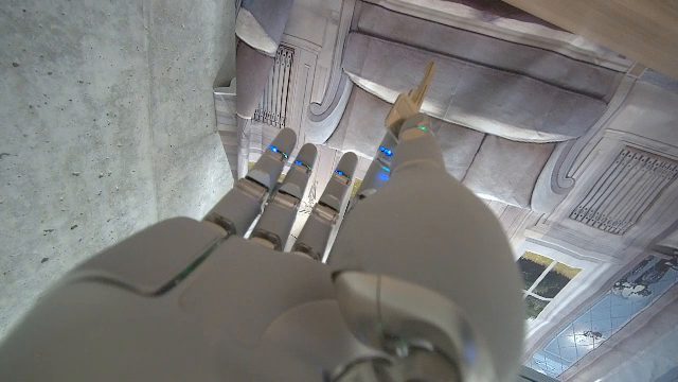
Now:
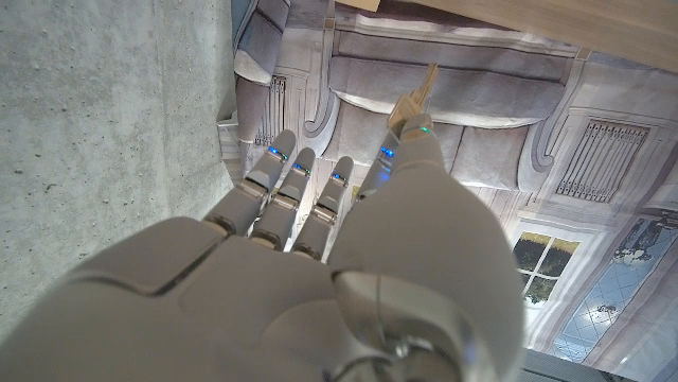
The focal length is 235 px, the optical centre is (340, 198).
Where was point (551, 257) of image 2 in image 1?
[549, 279]
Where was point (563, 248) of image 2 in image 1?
[563, 273]
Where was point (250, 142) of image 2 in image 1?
[248, 118]
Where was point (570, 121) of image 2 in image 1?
[603, 144]
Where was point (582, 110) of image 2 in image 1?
[618, 134]
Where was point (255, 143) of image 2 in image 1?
[254, 119]
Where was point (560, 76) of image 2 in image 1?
[605, 93]
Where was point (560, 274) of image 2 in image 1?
[554, 296]
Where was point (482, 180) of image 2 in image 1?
[494, 194]
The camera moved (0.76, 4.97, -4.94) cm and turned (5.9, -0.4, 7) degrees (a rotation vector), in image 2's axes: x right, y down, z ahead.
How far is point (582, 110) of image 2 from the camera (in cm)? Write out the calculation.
Match in image 1: (618, 134)
Lens distortion: small, but non-square pixels can throw off triangulation
Depth ≈ 58.9 cm
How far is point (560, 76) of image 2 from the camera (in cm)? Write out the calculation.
Match in image 1: (605, 93)
Lens distortion: small, but non-square pixels can throw off triangulation
Depth ≈ 57.0 cm
